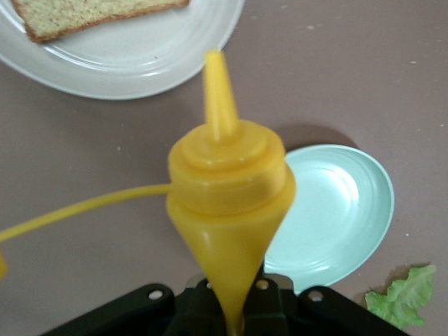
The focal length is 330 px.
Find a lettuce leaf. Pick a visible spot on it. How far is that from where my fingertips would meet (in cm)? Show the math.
Where the fingertips would meet: at (247, 260), depth ~ 16.4 cm
Lettuce leaf: at (407, 296), depth ~ 47.9 cm
Ahead = object depth - fingertip depth = 47.9 - 16.4 = 31.5 cm
Right of the fingertips ~ 21.7 cm
Down from the fingertips ~ 16.9 cm
Distance = sqrt(ahead**2 + right**2 + down**2) = sqrt(31.5**2 + 21.7**2 + 16.9**2) = 41.8 cm
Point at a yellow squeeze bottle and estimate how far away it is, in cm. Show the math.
Location: (231, 191)
Edge pixels: (170, 177), (282, 218)
Apparent size = sqrt((282 - 170)**2 + (218 - 177)**2) = 119 px
True size ~ 6.0 cm
Distance = focal length * true size / apparent size = 330 * 6.0 / 119 = 16.6 cm
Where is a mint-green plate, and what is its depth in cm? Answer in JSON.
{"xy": [335, 225], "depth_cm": 39.3}
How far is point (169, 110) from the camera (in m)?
0.294
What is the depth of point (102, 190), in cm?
30.8
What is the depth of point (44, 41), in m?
0.237
